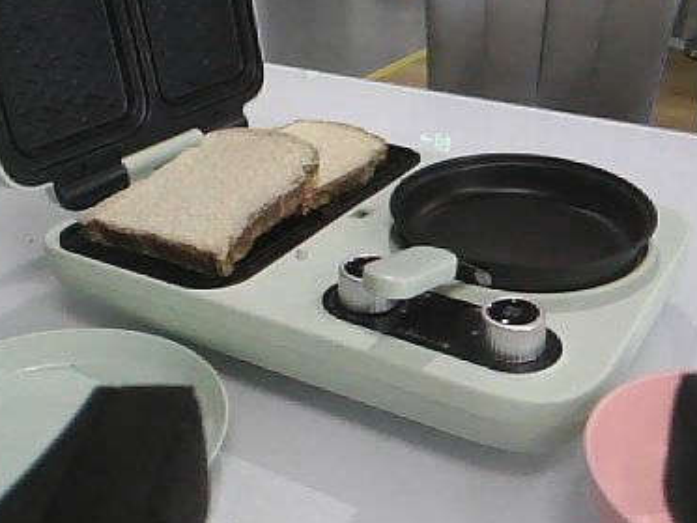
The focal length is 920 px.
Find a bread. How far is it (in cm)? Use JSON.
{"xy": [202, 208], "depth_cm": 55.0}
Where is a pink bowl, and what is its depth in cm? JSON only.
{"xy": [626, 436], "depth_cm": 42.7}
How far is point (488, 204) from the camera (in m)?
0.618
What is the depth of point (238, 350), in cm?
49.5
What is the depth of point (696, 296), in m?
0.627
